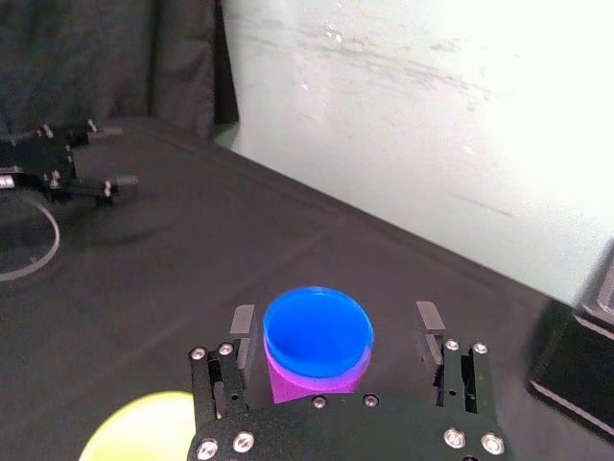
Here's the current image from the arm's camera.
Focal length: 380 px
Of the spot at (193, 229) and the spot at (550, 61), the spot at (550, 61) is higher.
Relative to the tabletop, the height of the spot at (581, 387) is 0.034 meters.
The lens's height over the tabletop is 0.258 meters.
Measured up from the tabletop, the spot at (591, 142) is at 0.104 meters.
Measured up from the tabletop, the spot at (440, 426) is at 0.165 meters.
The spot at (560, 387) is 0.023 meters above the tabletop.
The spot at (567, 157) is 0.076 meters above the tabletop.
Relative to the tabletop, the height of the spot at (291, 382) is 0.079 meters.
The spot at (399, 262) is 0.000 meters above the tabletop.
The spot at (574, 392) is 0.027 meters above the tabletop.
